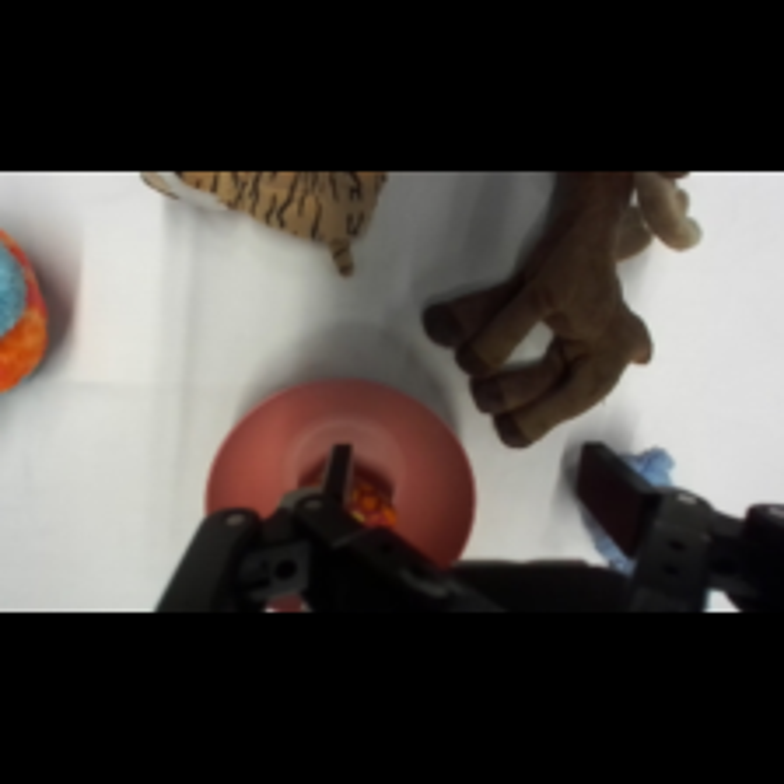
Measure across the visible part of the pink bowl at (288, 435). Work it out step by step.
Actual size ≈ 16.3 cm
Edge pixels: (234, 435), (473, 489)
Size in the image = √((473 − 234)² + (489 − 435)²) = 245 px
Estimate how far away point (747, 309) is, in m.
0.33
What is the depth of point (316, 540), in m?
0.10
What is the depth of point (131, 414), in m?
0.32
